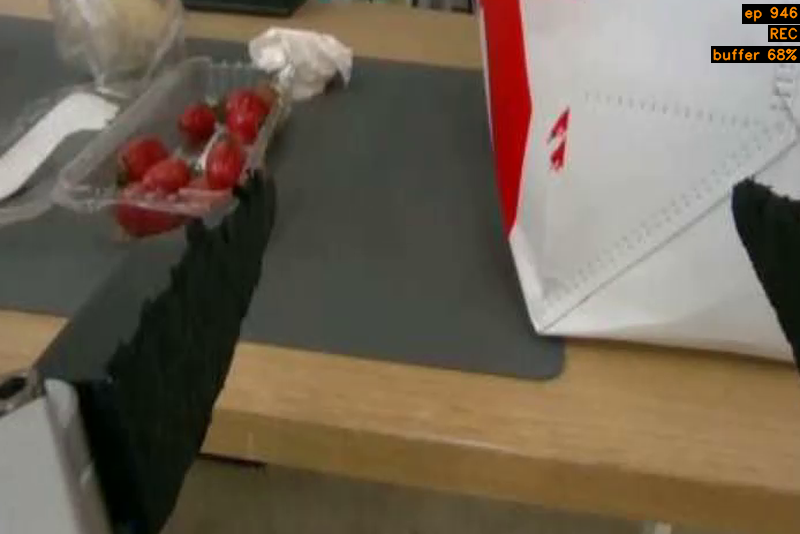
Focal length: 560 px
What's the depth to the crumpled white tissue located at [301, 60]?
50.5 cm.
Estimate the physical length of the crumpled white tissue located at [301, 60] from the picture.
9.0 cm.
